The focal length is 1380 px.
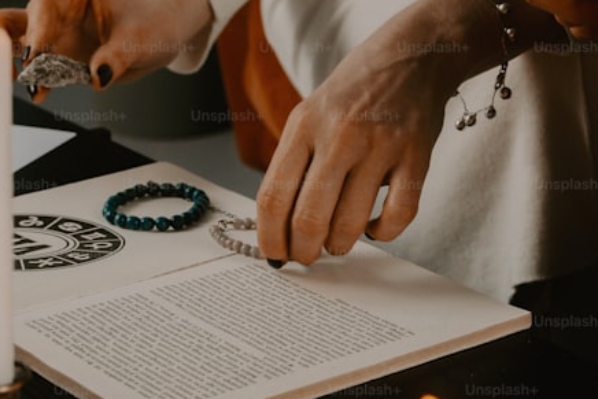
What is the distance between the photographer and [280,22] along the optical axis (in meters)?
1.51

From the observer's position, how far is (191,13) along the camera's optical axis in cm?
128

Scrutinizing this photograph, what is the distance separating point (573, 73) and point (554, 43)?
0.05m

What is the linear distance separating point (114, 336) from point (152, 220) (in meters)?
0.19

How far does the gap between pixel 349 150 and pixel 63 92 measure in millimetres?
2033

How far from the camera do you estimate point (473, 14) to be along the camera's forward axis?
3.60 ft

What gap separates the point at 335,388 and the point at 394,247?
0.57 meters

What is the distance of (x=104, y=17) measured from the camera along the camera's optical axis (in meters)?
1.15

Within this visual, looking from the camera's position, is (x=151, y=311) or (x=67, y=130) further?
(x=67, y=130)

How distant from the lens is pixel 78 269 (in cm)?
90

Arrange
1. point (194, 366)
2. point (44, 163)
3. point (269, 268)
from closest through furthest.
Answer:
1. point (194, 366)
2. point (269, 268)
3. point (44, 163)

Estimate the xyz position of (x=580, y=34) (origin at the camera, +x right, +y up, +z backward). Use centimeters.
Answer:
(22, 13, -108)

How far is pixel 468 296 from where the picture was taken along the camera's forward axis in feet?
2.86

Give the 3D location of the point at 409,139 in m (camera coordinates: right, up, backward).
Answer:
(0.08, 0.04, -0.98)

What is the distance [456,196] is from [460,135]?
0.18 ft

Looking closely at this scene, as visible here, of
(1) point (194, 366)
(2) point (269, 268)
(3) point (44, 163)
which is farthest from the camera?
(3) point (44, 163)

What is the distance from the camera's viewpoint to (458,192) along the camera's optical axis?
1241 millimetres

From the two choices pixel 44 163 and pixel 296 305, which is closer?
pixel 296 305

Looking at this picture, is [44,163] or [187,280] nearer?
[187,280]

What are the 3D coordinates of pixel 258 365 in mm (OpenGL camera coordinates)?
(-22, -92, -762)

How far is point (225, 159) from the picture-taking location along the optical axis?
2.50 metres

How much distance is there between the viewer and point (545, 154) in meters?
1.20

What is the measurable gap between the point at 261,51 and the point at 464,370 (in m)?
1.06
